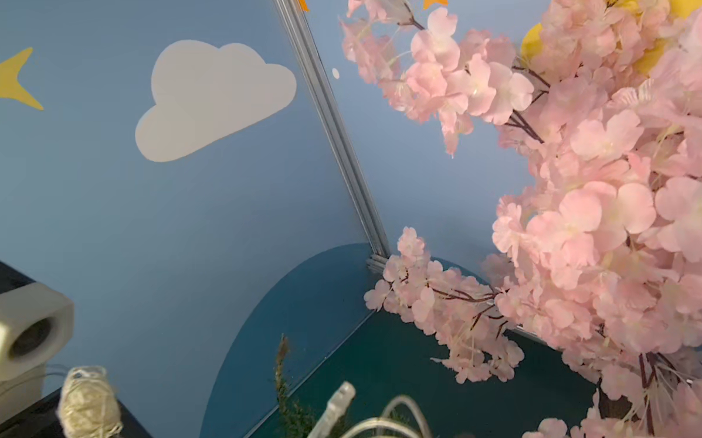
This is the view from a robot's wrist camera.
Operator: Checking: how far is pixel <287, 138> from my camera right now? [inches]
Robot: 34.3 in
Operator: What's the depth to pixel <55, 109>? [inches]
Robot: 26.5 in
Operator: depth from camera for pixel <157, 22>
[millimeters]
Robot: 723 mm
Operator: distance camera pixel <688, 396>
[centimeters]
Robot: 23.7 cm
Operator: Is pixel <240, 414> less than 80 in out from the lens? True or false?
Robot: true
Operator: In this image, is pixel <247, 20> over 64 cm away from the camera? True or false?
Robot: true
